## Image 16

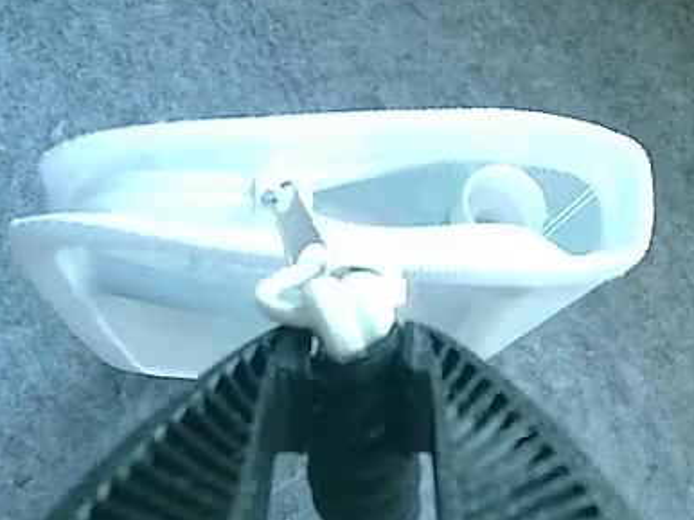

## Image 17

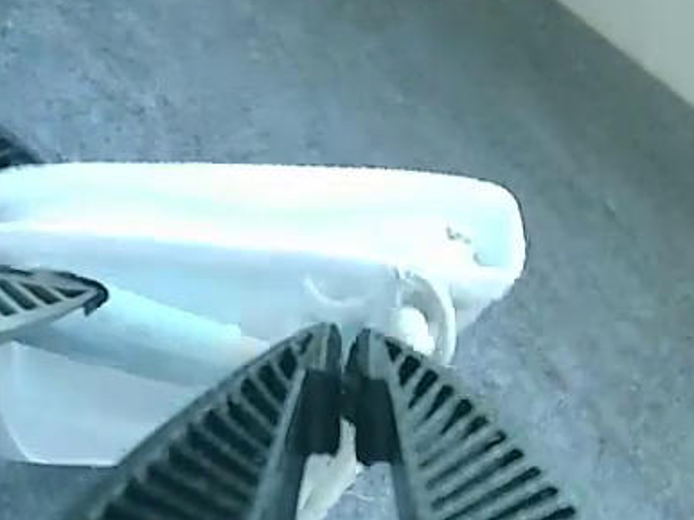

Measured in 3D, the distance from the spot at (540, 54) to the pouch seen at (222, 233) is 42.1 cm.
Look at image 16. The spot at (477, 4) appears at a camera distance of 42.8 cm.
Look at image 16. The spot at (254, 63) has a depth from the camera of 39.1 cm.
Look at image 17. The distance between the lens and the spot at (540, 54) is 54.3 cm.
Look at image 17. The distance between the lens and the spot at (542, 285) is 44.0 cm.
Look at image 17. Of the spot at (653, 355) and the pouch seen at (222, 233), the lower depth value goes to the pouch seen at (222, 233).
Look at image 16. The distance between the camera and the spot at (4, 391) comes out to 33.4 cm.
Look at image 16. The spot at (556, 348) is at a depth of 38.1 cm.
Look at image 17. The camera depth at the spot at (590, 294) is 44.3 cm.
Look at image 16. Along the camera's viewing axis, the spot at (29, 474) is 32.9 cm out.
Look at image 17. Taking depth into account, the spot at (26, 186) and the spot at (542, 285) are 31.5 cm apart.
